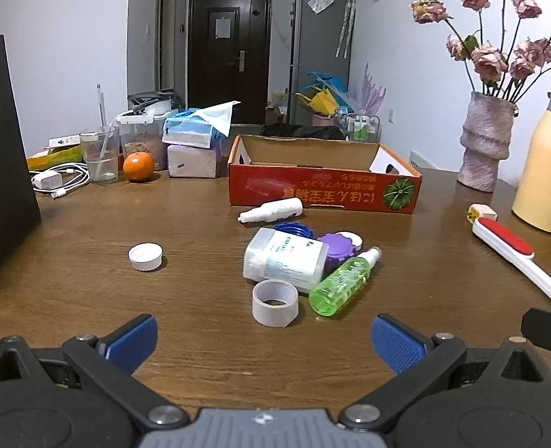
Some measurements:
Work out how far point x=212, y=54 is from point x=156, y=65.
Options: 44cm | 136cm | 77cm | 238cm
136cm

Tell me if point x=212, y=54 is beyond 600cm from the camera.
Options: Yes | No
No

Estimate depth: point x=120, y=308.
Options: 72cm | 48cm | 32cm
32cm

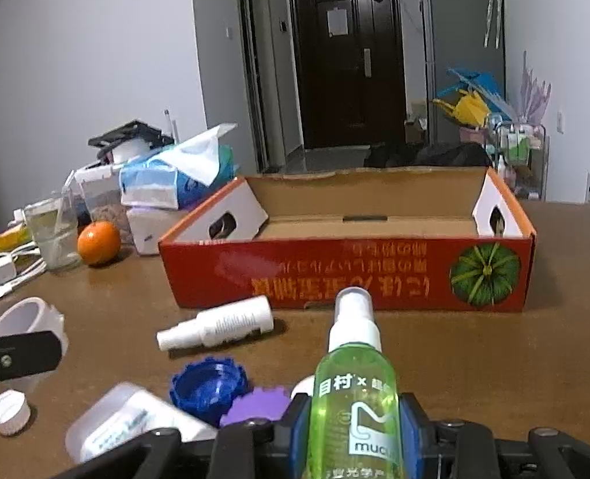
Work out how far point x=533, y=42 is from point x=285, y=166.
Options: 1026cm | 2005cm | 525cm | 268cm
268cm

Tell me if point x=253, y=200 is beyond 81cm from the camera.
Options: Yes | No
No

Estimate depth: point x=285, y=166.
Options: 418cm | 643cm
418cm

